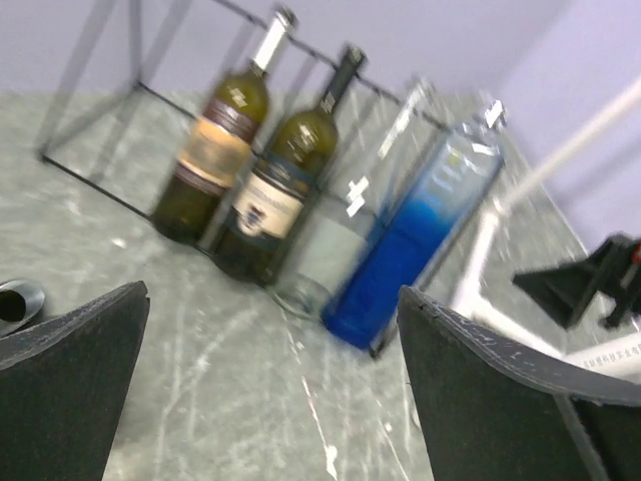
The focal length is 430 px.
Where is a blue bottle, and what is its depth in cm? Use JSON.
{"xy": [445, 194], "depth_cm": 46.2}
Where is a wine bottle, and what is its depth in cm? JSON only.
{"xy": [211, 159], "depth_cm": 48.8}
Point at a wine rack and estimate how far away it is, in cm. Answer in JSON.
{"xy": [58, 134], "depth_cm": 59.5}
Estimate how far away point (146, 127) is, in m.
0.644
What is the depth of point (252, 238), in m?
0.496
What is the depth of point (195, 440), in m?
0.452
